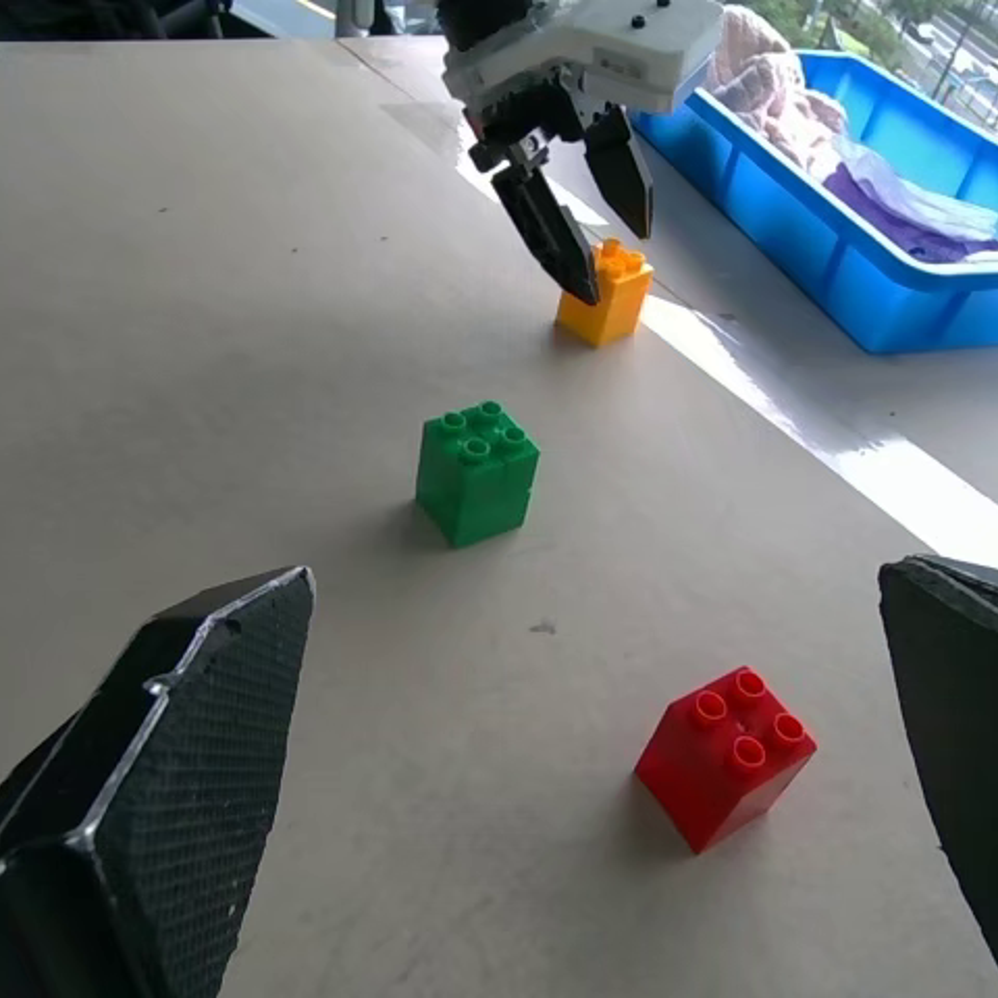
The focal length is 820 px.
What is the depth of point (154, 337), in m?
0.343
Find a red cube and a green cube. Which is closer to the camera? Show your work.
Red cube: pixel (728, 747), depth ≈ 21.0 cm
Green cube: pixel (479, 458), depth ≈ 26.8 cm
Compare the depths: 21.0 < 26.8
Answer: red cube
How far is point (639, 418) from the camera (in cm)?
35.6
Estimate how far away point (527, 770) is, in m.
0.233
